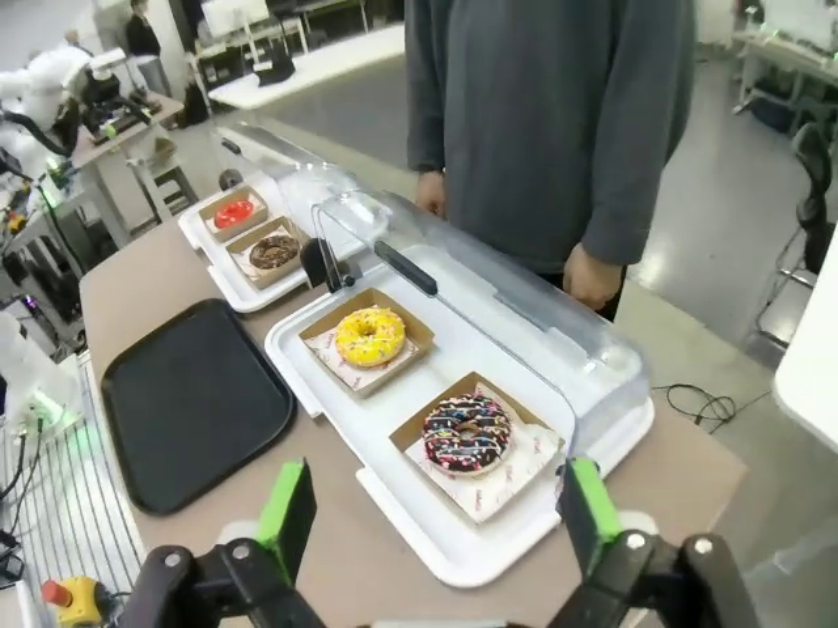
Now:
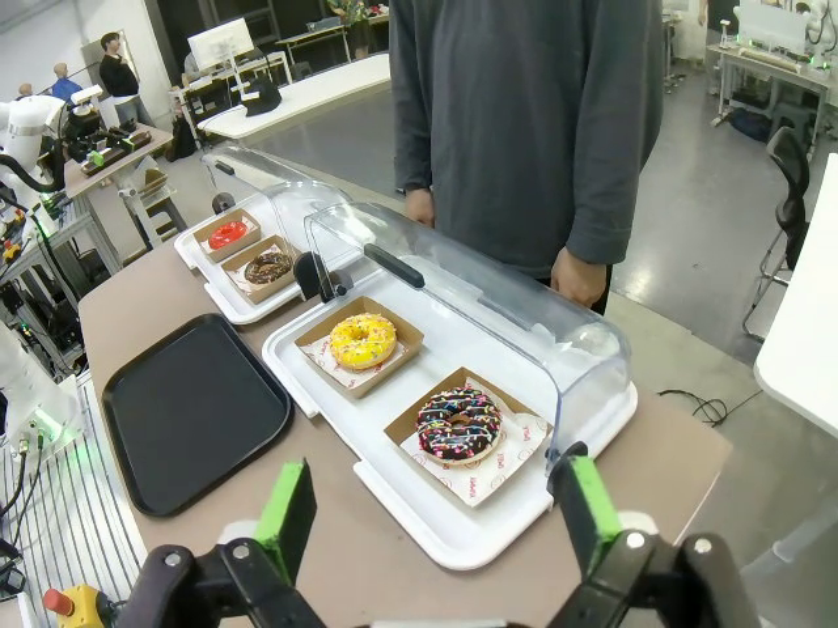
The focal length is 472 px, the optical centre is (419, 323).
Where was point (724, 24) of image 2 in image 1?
[750, 12]
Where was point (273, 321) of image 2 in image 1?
[277, 309]
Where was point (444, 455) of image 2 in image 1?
[451, 467]
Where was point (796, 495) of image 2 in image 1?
[799, 499]
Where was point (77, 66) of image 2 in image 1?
[89, 32]
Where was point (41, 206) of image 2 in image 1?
[47, 175]
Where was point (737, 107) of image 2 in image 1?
[759, 97]
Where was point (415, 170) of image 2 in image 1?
[428, 151]
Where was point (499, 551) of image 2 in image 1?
[503, 571]
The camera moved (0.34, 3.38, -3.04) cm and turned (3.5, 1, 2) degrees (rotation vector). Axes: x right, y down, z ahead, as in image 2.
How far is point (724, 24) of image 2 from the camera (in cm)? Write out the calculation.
Same point in image 1: (750, 12)
Lens distortion: too large to triangulate
Depth by eye ≈ 276.7 cm
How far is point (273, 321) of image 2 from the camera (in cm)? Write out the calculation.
Same point in image 1: (277, 309)
Lens distortion: small
Corrected for the turn = (277, 309) rotated by (-3.5, -1, -2) degrees = (268, 343)
Disparity in y = 343 − 321 = 22 px
Pixels from centre = 343 − 323 = 20 px
Depth = (focal length × move down − pixels from centre × move ahead) / disparity = (472 × 3.38 − 20 × (-3.04)) / 22 = (1595.36 − (-60.8)) / 22 = 1656.16 / 22 = 75.3 cm
